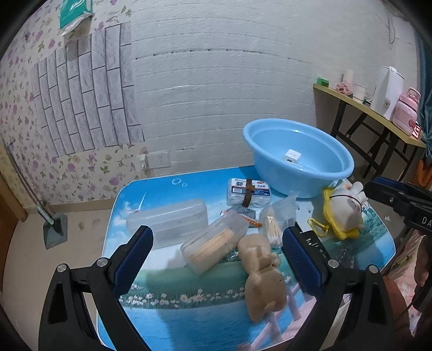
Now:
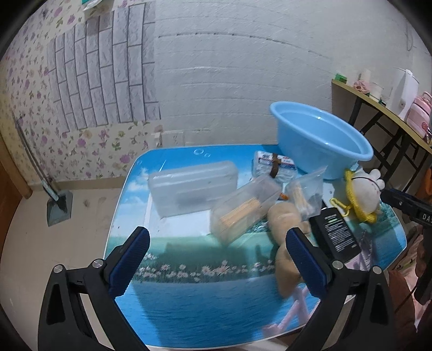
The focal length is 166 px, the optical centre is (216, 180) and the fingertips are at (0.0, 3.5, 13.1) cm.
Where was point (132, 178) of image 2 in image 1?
[116, 212]
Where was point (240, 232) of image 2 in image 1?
[214, 263]
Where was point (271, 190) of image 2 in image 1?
[241, 223]
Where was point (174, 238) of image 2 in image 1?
[154, 270]
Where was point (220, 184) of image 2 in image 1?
[190, 221]
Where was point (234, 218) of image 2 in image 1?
[207, 250]
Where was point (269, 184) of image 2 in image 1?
[239, 217]
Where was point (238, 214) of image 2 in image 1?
[211, 246]
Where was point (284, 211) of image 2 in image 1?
[253, 243]
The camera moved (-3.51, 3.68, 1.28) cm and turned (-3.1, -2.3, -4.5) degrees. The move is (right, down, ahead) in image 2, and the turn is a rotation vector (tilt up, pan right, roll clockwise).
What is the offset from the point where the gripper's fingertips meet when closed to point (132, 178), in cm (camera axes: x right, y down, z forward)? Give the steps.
Match in image 1: (116, 212)
Lens distortion: too large to triangulate
Depth ~ 28.3 cm
Right of the camera ~ -15.9 cm
Down from the camera ~ -0.4 cm
Offset = (right, down, depth) - fingertips = (-15.9, -0.4, 28.3) - (0.0, 3.5, 13.1) = (-15.9, -3.9, 15.2) cm
Would the fingertips close on that exact spot? no
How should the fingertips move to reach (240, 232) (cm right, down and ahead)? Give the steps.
Match in image 1: (214, 263)
Lens distortion: too large to triangulate
Depth ~ 19.9 cm
Right of the camera ~ 3.0 cm
Down from the camera ~ 6.5 cm
Offset = (right, down, depth) - fingertips = (3.0, 6.5, 19.9) - (0.0, 3.5, 13.1) = (3.0, 3.0, 6.8) cm
Would the fingertips close on that exact spot? no
